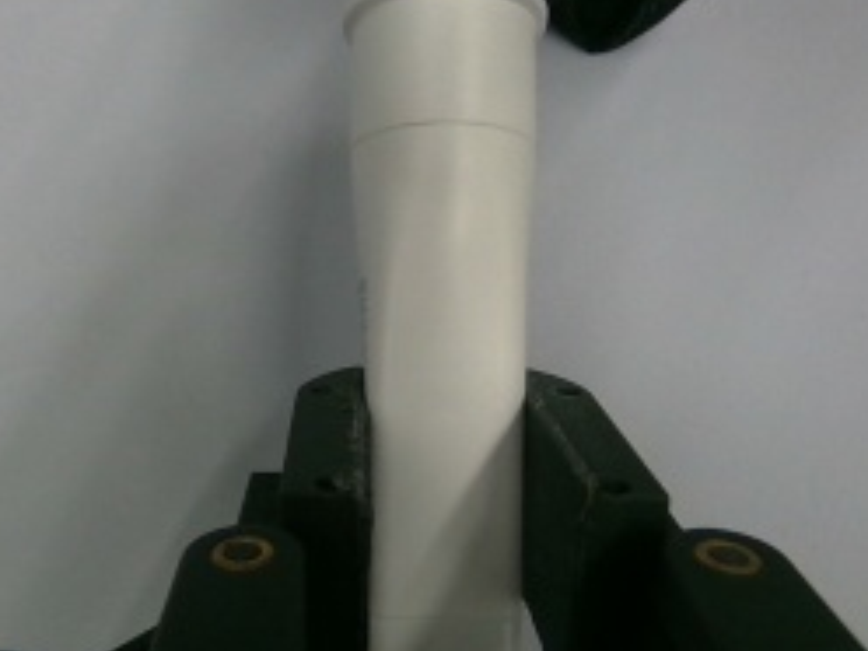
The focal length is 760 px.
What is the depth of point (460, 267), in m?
0.092
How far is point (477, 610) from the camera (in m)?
0.093
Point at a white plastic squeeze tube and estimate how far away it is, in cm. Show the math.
Position in the image: (442, 292)
Endpoints: (369, 339), (523, 339)
Apparent size = 523 − 369 = 154 px
Physical size ≈ 1.9 cm
Depth = focal length × physical size / apparent size = 760 × 1.9 / 154 = 9.4 cm
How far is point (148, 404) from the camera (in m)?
0.134
